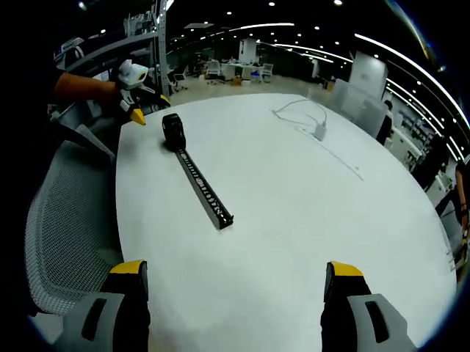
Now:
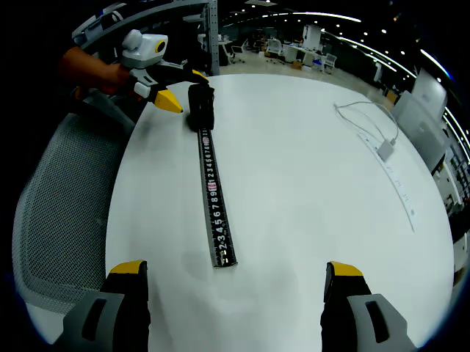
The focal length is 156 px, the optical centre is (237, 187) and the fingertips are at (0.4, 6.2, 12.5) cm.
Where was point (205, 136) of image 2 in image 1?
[182, 153]
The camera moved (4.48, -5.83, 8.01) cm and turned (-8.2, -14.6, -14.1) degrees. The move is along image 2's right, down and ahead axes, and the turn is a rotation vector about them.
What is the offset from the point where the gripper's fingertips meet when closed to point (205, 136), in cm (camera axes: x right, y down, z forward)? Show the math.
Match in image 1: (182, 153)
Lens distortion: small
Corrected for the turn = (182, 153) rotated by (8.2, 14.6, 14.1) degrees = (234, 123)
Shift in x = 234 − 205 = 29 px
Pixels from centre = 234 − 237 = -3 px
Depth = (focal length × move right − pixels from centre × move ahead) ÷ shift = (156 × 4.48 − (-3) × 8.01) ÷ 29 = (698.88 − (-24.03)) ÷ 29 = 722.91 ÷ 29 = 24.9 cm
Right of the camera ≈ -5.4 cm
Down from the camera ≈ -8.5 cm
From the fingertips = (right, down, depth) − fingertips = (-5.4, -8.5, 24.9) − (0.4, 6.2, 12.5) = (-5.8, -14.7, 12.4) cm
Between the fingers? no
